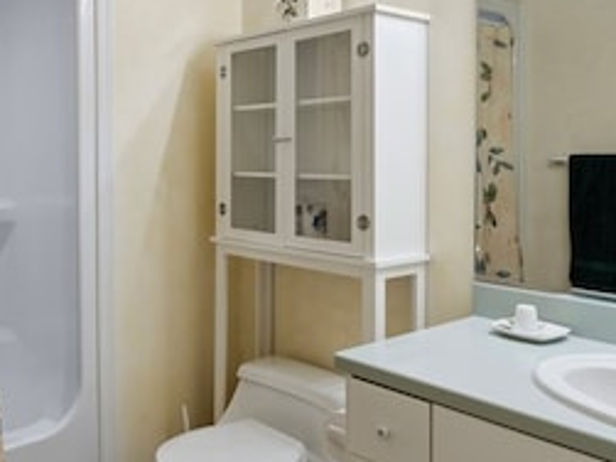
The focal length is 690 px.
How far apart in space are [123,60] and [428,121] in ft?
3.20

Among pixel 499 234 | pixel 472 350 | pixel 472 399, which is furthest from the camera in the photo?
pixel 499 234

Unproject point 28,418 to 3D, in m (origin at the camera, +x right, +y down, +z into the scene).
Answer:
(-0.95, 0.64, 2.24)

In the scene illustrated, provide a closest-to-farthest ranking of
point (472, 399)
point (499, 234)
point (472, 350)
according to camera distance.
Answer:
point (472, 399)
point (472, 350)
point (499, 234)

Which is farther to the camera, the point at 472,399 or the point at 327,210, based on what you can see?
the point at 327,210

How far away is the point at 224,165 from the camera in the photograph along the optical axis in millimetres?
2320

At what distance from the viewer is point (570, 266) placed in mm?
1912

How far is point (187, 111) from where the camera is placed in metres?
2.43

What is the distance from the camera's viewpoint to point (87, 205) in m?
2.14

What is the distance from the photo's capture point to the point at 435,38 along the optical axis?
6.79ft

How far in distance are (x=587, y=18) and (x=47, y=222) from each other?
166cm

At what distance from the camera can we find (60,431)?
213 cm

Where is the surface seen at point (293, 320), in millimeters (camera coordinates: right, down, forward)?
(-72, 307, 2502)

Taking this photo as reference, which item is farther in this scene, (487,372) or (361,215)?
(361,215)

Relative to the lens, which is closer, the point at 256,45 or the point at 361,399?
the point at 361,399

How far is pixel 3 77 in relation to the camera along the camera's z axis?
226cm

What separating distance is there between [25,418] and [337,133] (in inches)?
54.6

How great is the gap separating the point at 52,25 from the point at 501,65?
4.57 ft

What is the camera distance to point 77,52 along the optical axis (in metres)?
2.10

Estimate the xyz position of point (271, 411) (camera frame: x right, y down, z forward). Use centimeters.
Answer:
(-14, 57, 226)

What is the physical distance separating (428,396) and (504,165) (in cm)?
78

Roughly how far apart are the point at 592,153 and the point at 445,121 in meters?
0.38

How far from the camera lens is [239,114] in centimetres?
230
